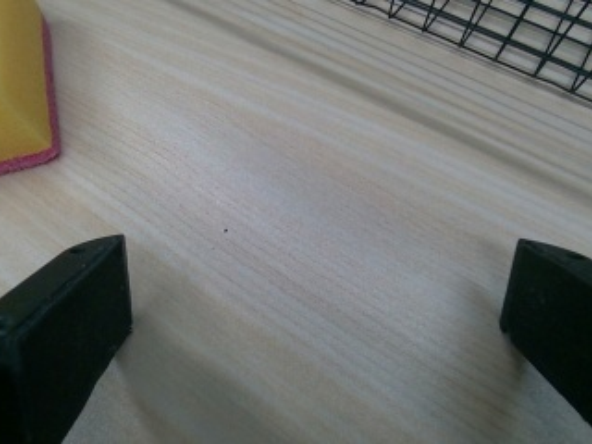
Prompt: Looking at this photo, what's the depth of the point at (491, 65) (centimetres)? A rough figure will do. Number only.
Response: 14

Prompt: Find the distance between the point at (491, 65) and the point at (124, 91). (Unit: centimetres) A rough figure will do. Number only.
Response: 12

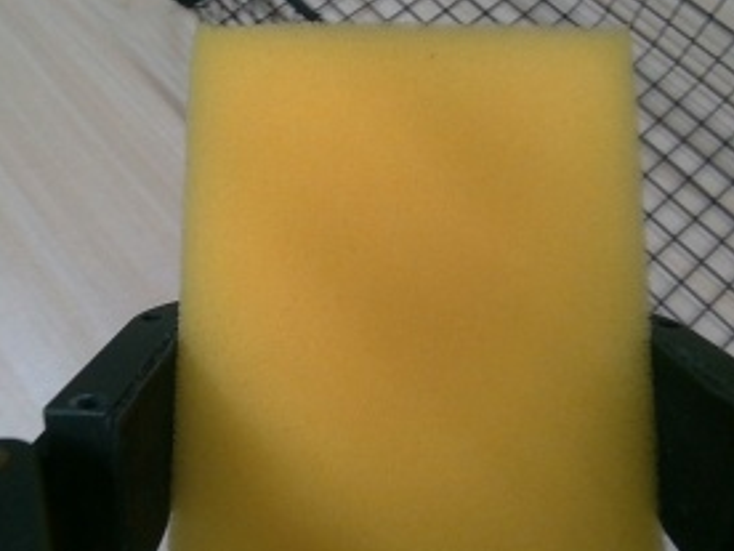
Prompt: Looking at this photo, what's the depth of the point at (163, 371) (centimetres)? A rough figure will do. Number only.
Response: 7

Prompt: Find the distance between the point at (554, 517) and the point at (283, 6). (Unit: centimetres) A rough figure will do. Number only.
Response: 26

